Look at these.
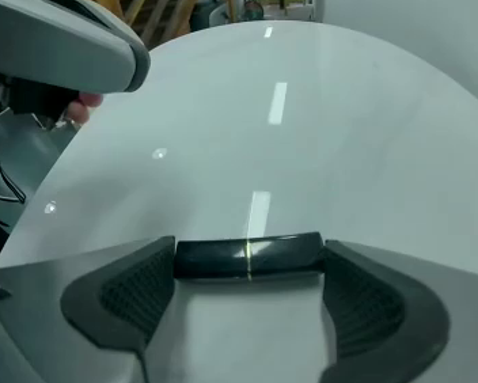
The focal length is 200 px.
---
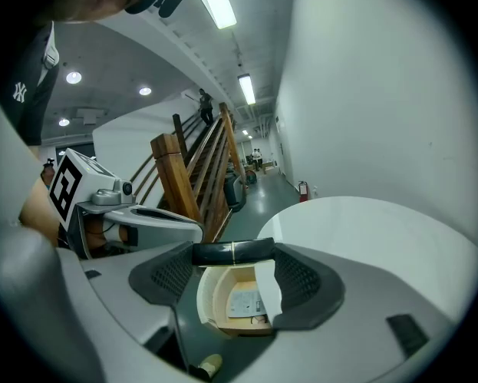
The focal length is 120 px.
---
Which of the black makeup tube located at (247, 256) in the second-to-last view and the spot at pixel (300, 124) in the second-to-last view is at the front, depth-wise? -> black makeup tube located at (247, 256) in the second-to-last view
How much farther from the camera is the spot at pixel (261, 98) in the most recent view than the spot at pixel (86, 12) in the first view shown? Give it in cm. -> 231.8
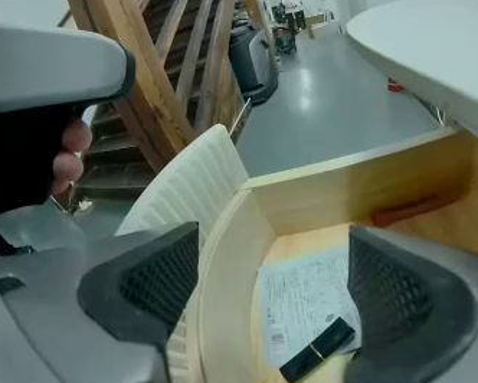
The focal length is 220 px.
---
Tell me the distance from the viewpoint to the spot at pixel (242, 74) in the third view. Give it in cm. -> 168.0
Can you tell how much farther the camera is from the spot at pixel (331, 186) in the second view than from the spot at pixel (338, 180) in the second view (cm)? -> 13.1
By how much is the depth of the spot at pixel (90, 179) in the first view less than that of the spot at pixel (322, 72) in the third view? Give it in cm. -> 174.9
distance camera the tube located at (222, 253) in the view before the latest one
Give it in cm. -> 9.2
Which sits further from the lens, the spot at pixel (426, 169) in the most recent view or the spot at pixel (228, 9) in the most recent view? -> spot at pixel (228, 9) in the most recent view
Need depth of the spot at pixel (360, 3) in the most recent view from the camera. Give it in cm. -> 151.2
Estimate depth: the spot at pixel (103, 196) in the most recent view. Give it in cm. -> 150.9
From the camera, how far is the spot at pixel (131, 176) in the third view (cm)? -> 133.8
